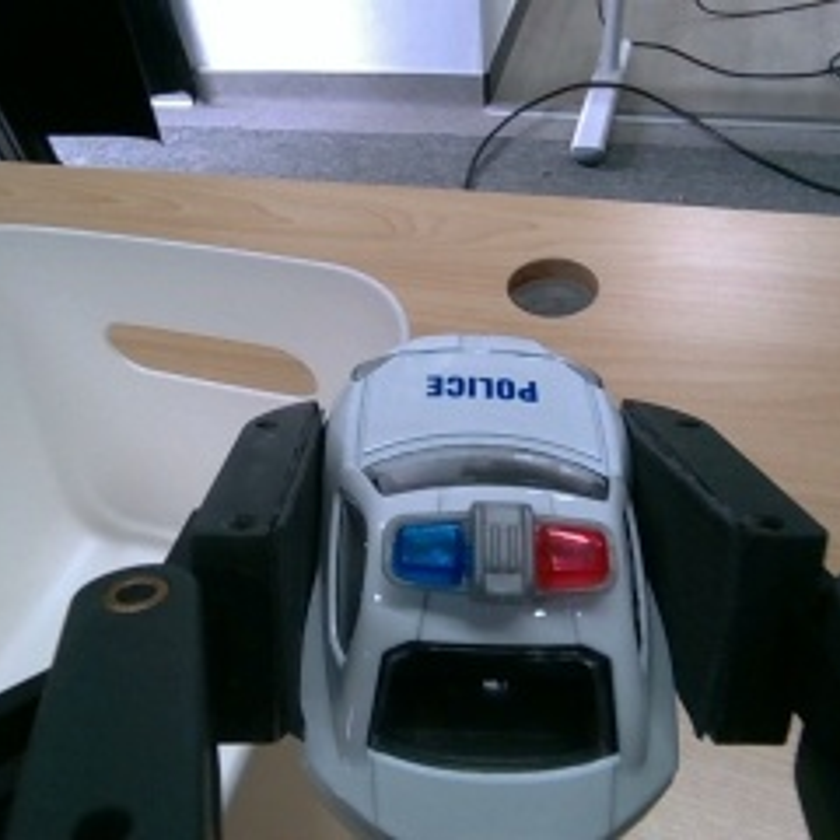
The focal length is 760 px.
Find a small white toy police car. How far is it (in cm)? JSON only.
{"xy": [491, 684], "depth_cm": 7.6}
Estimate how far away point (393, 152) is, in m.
1.744
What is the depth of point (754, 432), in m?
0.342
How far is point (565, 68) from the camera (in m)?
1.861
